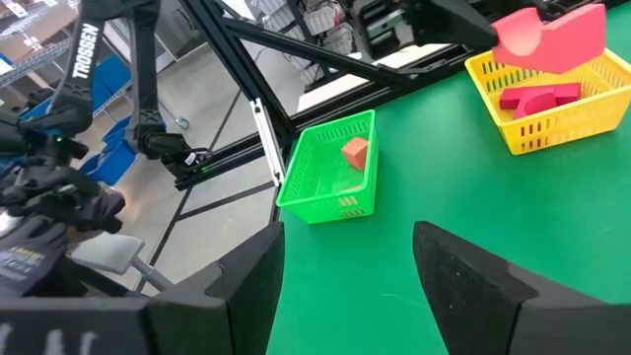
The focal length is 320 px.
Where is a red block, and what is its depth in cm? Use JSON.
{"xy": [537, 102], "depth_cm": 33.4}
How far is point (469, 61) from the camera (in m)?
0.387
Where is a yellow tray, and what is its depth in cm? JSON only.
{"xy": [588, 117], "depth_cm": 28.6}
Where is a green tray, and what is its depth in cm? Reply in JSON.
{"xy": [327, 195], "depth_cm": 34.7}
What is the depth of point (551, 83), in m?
0.379
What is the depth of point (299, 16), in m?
2.366
